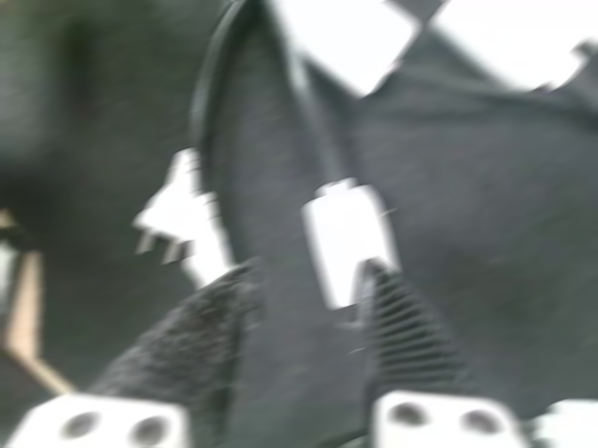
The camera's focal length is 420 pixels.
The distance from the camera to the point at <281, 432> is 9.1 in.
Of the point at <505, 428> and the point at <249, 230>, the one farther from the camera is the point at <249, 230>.
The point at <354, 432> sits 9.1 in from the camera.
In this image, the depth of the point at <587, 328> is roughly 8.5 in.
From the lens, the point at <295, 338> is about 8.6 in away.
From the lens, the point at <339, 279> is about 7.5 in away.
